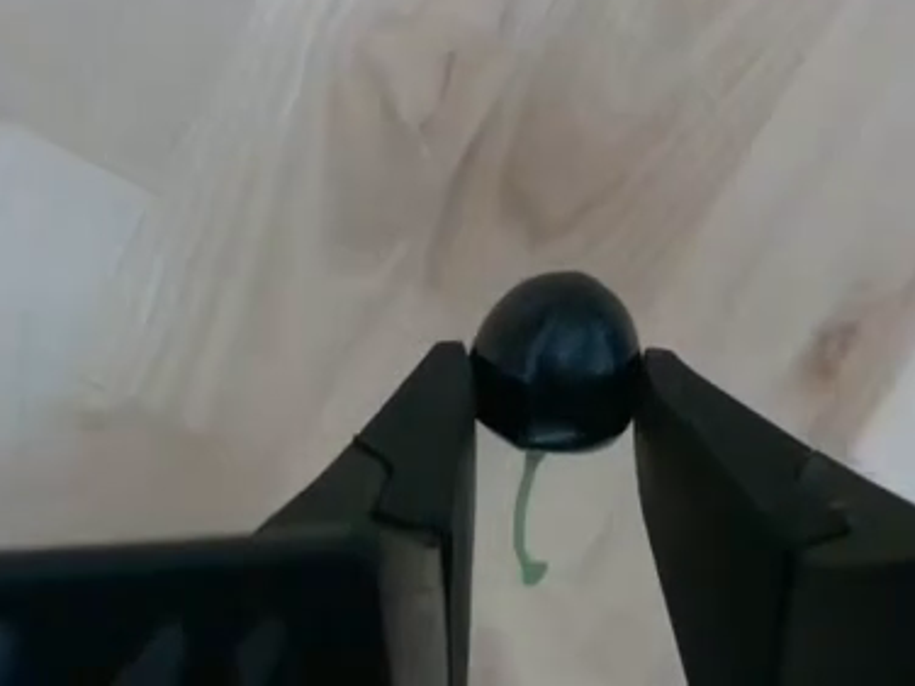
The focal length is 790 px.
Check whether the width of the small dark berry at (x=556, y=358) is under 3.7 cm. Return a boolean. true
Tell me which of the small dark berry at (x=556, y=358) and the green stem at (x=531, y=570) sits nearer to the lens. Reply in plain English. The small dark berry sits closer.
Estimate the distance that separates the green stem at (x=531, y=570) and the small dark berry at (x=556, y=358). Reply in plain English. Best guess: 9.1 cm.
